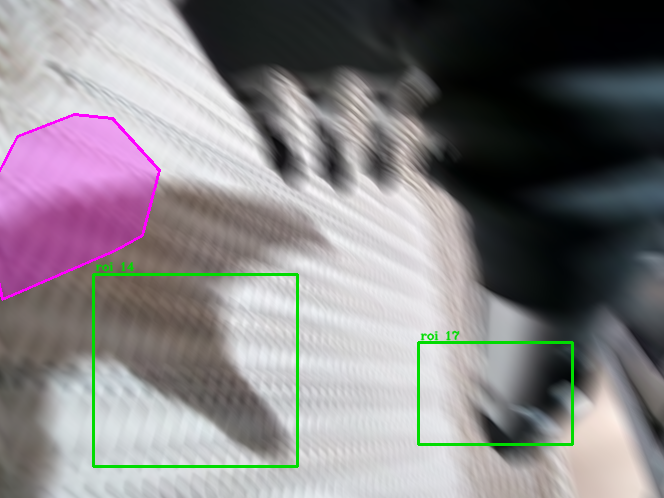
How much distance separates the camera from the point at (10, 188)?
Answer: 9.8 centimetres
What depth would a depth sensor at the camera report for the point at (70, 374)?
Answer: 9.4 centimetres
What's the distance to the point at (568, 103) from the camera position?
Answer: 4.3 centimetres
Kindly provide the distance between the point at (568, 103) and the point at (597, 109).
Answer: 0.4 centimetres
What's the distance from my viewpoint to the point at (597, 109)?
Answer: 4.2 centimetres
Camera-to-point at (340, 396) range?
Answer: 16.9 centimetres
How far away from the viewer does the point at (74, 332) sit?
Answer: 9.8 centimetres
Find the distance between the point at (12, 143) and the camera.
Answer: 10.2 centimetres
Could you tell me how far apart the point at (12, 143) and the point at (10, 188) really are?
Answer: 1.6 centimetres
